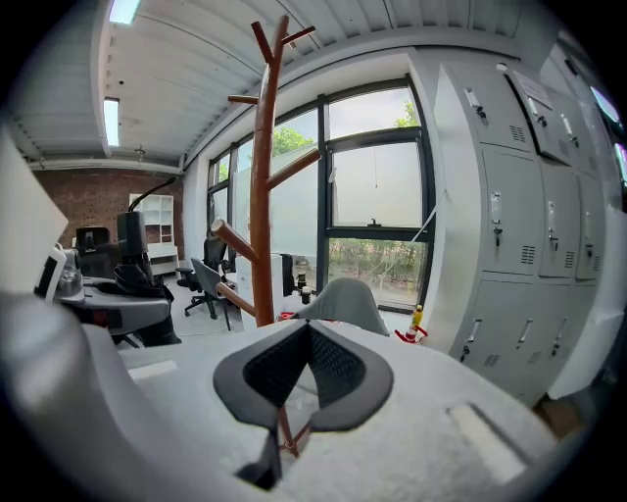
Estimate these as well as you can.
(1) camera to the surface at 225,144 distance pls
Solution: 2.05 m.
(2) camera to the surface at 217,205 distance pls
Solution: 2.52 m.
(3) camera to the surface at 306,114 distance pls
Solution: 1.40 m.
